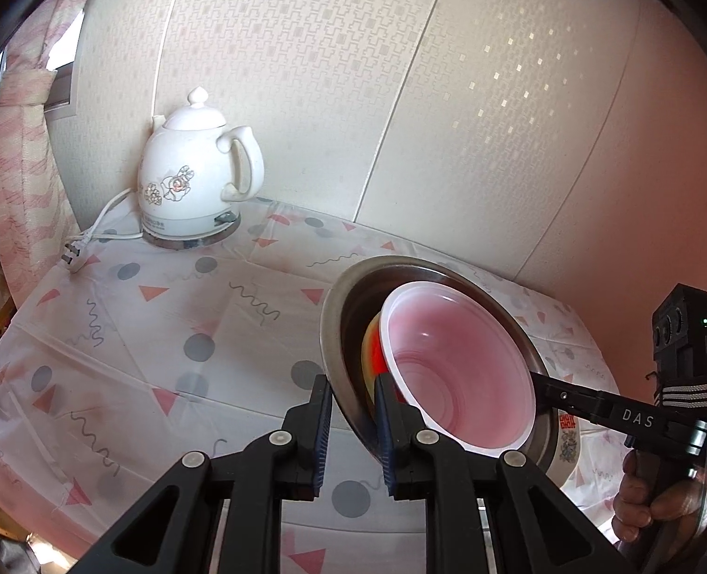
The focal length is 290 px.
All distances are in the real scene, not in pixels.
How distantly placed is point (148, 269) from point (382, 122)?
14.83 inches

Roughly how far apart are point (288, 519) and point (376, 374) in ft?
0.447

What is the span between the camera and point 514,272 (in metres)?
0.570

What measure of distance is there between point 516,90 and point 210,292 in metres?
0.528

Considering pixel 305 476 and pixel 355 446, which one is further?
pixel 355 446

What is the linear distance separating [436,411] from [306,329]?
0.525ft

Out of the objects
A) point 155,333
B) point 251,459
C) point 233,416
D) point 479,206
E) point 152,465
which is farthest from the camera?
point 479,206

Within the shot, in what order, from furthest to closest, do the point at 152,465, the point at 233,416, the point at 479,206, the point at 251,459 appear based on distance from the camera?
the point at 479,206 > the point at 233,416 > the point at 152,465 > the point at 251,459

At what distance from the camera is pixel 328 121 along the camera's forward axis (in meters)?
0.377

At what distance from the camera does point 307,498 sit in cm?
6.2

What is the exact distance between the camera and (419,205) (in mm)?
475

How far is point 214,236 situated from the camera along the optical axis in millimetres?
343

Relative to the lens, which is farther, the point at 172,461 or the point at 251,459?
the point at 172,461

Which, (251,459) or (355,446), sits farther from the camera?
(355,446)

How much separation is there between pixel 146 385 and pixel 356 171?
1.335 feet

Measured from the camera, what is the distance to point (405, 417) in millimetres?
86

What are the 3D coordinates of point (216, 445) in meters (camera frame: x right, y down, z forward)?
(-0.102, 0.116, 0.170)

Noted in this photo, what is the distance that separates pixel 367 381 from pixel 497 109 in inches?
18.19

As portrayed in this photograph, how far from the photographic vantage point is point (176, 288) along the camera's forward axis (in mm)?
265

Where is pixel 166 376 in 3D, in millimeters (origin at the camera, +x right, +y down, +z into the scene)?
(-157, 72, 194)

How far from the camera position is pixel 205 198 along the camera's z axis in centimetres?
29.2

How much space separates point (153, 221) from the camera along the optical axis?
28.6 centimetres

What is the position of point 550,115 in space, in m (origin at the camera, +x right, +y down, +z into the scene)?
(0.339, -0.306, 0.341)
